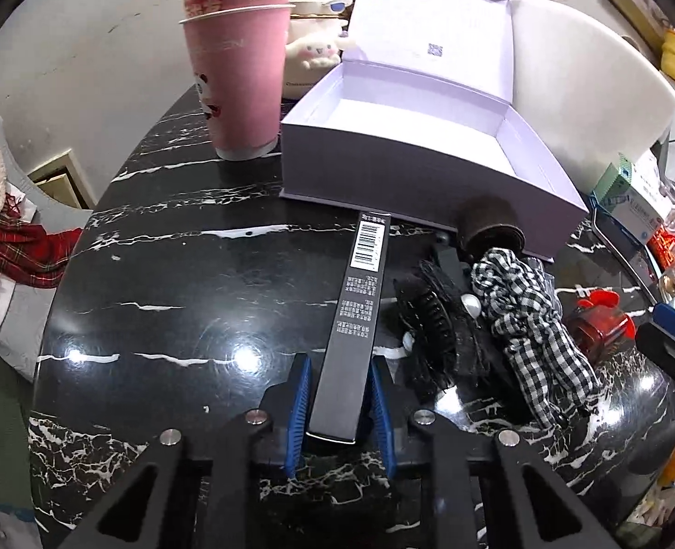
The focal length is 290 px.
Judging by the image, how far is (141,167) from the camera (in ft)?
0.724

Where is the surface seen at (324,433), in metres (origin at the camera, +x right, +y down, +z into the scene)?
(-0.005, 0.055, 0.087)

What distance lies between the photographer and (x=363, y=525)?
8.6 centimetres

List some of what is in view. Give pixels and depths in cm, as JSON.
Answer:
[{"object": "glossy black marble table", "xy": [152, 300], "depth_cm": 14.0}, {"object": "empty lavender gift box", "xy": [411, 129], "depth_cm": 28.1}]

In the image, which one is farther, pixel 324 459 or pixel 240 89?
pixel 240 89

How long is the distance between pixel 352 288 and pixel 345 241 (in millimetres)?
58

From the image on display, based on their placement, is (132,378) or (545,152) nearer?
(132,378)

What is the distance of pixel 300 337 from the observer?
137 mm

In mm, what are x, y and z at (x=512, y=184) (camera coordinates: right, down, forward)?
(110, -58, 148)

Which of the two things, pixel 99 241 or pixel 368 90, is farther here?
pixel 368 90

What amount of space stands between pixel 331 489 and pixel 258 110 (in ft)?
0.808

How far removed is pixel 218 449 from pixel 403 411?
0.056 meters

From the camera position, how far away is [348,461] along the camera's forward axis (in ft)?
0.340

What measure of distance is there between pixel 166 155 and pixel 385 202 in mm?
222

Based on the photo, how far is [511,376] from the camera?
111 millimetres

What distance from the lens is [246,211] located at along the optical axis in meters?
0.186

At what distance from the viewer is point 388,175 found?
0.168 m

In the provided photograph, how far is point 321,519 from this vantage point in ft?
0.284
